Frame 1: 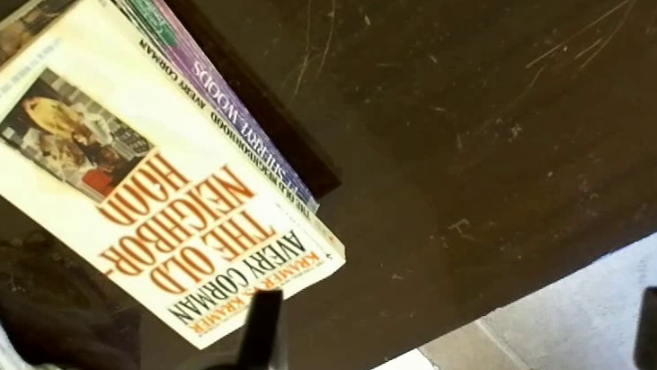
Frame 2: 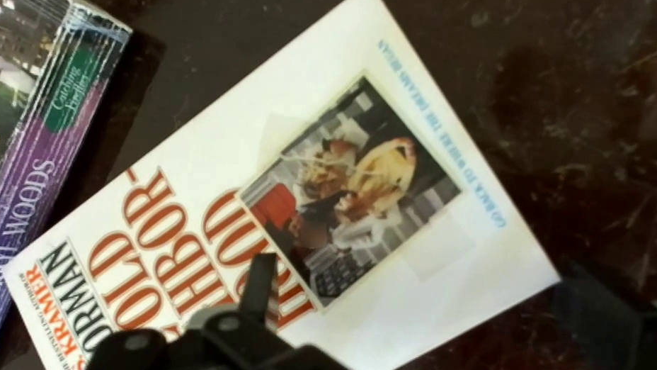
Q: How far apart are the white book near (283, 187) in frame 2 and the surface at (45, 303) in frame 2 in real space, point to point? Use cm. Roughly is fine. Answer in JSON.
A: {"result_cm": 11}
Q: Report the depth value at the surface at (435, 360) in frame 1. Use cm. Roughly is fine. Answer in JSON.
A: {"result_cm": 168}
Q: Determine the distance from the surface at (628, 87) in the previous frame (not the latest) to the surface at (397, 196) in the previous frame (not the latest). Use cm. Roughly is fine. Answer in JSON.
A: {"result_cm": 14}
